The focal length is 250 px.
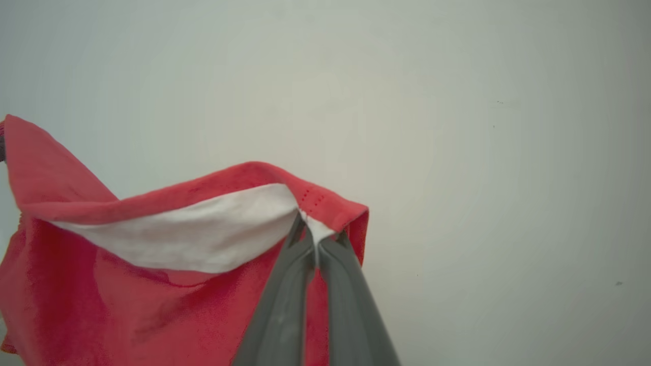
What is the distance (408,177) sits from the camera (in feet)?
1.29

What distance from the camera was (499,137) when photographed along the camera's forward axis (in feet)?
1.13

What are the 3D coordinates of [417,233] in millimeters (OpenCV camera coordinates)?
(145, 49, 392)

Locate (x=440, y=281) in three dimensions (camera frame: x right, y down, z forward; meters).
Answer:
(0.179, 0.125, 0.387)

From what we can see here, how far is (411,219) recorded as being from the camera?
393mm

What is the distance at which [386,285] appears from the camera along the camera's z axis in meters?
0.40

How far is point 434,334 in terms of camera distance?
1.289 feet

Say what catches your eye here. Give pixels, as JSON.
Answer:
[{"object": "white panel", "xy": [203, 229]}]

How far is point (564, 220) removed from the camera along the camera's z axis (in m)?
0.30

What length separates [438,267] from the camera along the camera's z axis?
1.267ft

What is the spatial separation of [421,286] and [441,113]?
0.881 feet

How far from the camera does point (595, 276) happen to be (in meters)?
0.29
